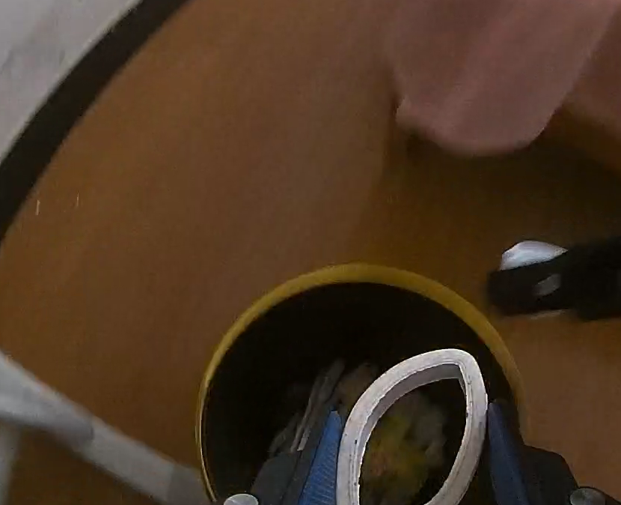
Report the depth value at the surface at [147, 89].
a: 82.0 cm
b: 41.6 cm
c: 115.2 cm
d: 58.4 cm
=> a
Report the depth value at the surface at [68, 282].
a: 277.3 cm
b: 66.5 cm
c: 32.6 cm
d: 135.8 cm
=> b
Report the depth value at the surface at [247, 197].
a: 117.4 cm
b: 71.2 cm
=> b
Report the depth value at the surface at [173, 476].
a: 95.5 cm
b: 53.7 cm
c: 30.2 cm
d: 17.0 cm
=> b
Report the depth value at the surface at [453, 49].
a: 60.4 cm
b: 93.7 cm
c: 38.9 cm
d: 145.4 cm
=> c
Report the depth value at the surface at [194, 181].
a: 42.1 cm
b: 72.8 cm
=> b
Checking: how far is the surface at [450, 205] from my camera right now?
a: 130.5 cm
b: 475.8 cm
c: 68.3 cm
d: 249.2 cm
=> c
